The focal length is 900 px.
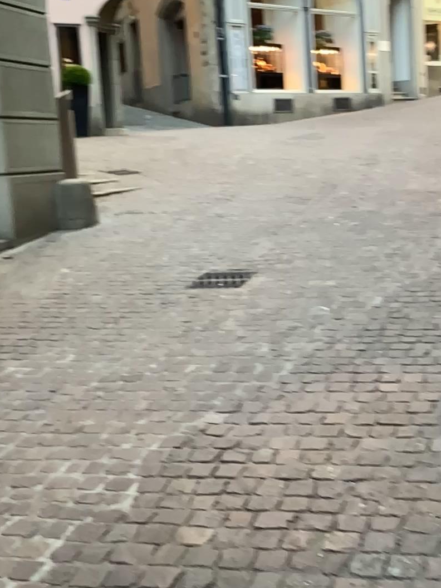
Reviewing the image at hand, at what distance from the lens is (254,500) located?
2716mm

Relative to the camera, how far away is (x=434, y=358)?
3769mm

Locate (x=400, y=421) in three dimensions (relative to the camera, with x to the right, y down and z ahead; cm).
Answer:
(63, 45, 316)

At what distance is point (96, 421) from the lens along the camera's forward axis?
3512 mm

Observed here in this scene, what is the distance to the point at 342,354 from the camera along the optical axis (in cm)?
397

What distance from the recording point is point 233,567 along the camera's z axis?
238cm

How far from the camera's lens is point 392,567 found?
7.46 ft

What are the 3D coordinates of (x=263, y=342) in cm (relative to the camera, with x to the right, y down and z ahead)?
(20, 23, 427)

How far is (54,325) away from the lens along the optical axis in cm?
497

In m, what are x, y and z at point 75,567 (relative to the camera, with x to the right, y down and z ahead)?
(-0.38, 0.73, 2.48)

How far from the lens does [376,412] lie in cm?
326

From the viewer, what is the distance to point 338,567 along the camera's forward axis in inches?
90.9
